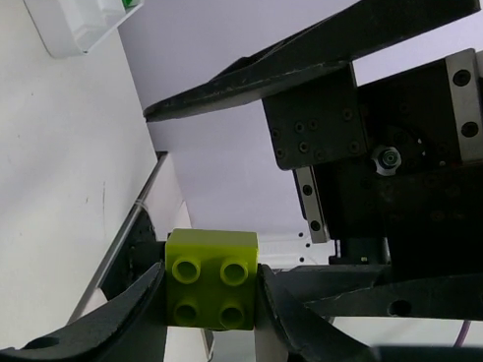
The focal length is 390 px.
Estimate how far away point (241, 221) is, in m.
0.953
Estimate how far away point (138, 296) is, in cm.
10.5
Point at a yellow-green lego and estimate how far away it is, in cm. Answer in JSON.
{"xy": [211, 265], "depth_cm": 13.0}
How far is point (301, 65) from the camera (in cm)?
13.8
